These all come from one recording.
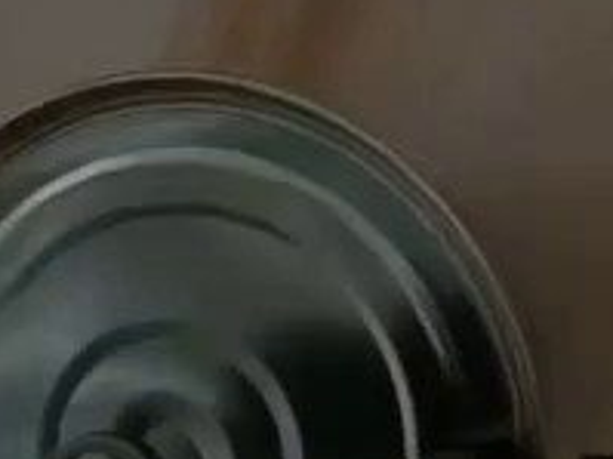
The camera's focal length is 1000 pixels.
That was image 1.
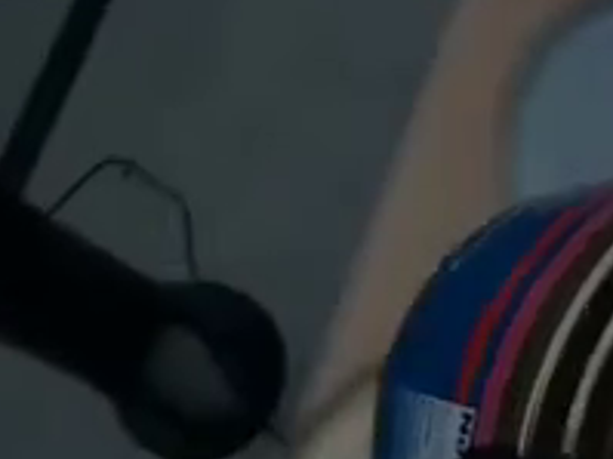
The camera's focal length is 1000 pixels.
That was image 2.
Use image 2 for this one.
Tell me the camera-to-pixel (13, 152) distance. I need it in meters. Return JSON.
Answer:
{"result_m": 1.482}
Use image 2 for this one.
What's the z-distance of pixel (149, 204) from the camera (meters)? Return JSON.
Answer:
{"result_m": 1.371}
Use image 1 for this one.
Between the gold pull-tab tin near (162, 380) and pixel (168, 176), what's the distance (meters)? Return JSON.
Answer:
{"result_m": 0.023}
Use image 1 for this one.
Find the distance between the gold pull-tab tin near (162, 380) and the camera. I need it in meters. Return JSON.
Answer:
{"result_m": 0.113}
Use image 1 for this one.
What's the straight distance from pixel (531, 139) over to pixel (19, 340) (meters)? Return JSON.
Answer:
{"result_m": 0.076}
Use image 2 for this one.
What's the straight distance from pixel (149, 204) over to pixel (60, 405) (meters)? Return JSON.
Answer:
{"result_m": 0.284}
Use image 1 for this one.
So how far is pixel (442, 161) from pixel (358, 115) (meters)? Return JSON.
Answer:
{"result_m": 0.015}
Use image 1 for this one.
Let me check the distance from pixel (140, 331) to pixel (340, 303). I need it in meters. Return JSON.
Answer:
{"result_m": 0.023}
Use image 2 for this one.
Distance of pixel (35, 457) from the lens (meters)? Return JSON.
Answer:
{"result_m": 1.270}
